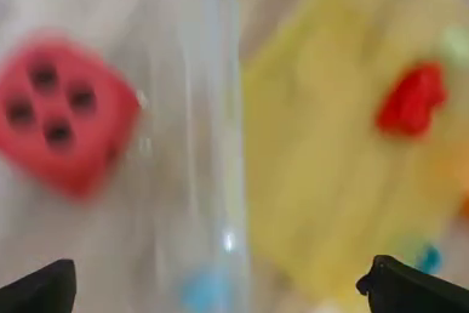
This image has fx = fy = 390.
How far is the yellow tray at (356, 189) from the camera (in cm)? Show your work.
Real size: about 21.7 cm
Opposite edges: (270, 41), (454, 214)
Size in the image = sqrt((454 - 270)^2 + (214 - 41)^2) = 253 px
Distance from the camera = focal length * real size / size in the image = 390 * 21.7 / 253 = 33.5 cm
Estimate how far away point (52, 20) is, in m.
0.30
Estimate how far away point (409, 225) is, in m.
0.33
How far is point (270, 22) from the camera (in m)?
0.33
